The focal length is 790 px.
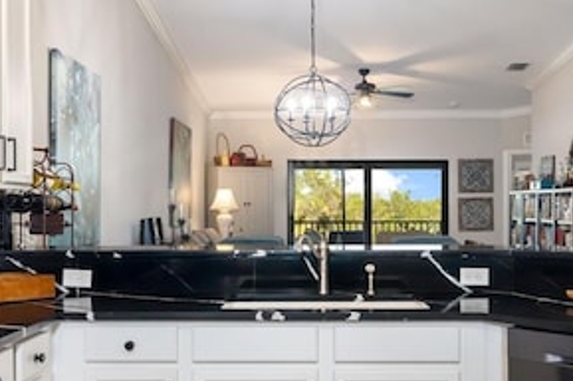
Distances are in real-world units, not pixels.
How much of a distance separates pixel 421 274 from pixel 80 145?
1.94m

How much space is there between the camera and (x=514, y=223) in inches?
355

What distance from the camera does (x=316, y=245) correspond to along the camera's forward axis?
129 inches

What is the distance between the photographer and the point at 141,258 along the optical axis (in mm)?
3227

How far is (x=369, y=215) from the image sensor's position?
11.0 meters

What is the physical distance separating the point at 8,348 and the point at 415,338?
1.33 meters

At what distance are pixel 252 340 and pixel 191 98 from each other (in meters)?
6.23

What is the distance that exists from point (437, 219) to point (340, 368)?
8.40m

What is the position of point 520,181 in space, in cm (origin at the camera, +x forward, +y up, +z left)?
(925, 10, -272)

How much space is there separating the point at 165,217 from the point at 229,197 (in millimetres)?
3003

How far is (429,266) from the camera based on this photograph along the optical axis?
10.6ft

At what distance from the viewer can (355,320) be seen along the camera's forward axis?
107 inches

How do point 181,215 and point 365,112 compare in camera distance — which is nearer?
point 181,215

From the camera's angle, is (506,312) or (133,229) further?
(133,229)

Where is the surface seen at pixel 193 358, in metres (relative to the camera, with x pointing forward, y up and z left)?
(2.74, -0.58, 0.32)

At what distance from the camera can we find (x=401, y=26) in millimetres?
6345

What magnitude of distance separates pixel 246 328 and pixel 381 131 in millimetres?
8451

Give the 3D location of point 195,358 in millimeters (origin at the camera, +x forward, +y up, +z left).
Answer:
(2735, -583, 317)

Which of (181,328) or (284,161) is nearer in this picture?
(181,328)

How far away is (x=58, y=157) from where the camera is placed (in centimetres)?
381

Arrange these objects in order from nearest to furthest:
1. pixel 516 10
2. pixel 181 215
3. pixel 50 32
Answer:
pixel 50 32 < pixel 516 10 < pixel 181 215

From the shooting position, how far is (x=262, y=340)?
274 cm

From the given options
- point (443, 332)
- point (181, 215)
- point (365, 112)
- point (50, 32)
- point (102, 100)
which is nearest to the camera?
point (443, 332)
